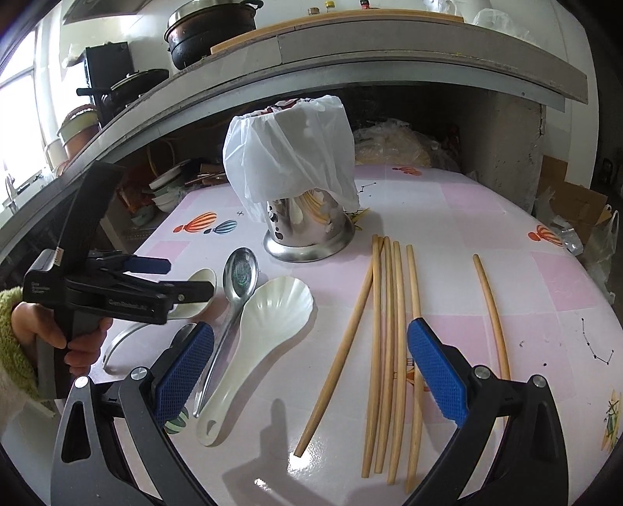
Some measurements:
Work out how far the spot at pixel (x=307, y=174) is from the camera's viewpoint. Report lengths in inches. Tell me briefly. The spot at pixel (x=307, y=174) appears at a camera distance of 8.4 in.
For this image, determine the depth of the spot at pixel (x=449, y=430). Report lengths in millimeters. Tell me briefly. Seen from the camera, the spot at pixel (x=449, y=430) lies at a depth of 106 mm.
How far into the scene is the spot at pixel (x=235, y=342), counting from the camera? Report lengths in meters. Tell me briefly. The spot at pixel (x=235, y=342) has a depth from the camera of 0.199 m.
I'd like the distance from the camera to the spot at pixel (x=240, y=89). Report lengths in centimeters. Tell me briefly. Looking through the camera, the spot at pixel (x=240, y=89) is about 35.6 cm away.
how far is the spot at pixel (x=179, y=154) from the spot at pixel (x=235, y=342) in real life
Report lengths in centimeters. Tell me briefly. Between the spot at pixel (x=235, y=342) and the spot at pixel (x=179, y=154), the distance is 123.1 cm.
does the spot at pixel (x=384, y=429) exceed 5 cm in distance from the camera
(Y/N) Y
